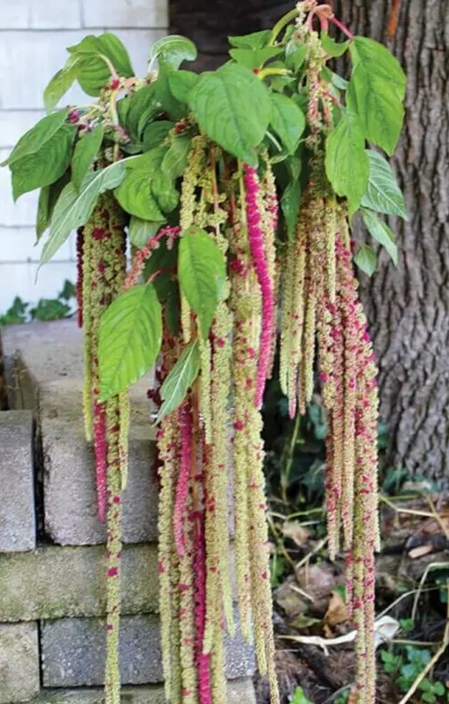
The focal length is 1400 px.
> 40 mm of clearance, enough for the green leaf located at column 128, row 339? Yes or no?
no
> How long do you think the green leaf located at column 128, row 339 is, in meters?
0.144 m
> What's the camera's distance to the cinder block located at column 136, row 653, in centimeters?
207.5 cm
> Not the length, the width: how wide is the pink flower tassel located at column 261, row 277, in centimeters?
1.5 cm
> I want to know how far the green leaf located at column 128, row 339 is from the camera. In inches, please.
66.5 in
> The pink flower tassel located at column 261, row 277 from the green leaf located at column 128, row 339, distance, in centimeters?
17.8 cm
